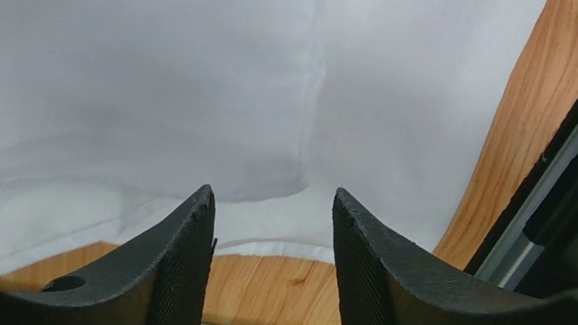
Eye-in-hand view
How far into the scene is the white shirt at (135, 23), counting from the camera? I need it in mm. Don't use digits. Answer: one hundred seventy-three millimetres
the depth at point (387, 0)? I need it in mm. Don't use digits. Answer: one hundred seventy-seven millimetres
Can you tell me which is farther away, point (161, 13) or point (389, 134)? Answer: point (389, 134)
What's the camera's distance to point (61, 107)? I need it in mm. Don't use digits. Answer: one hundred eighty-nine millimetres
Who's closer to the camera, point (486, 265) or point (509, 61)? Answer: point (509, 61)
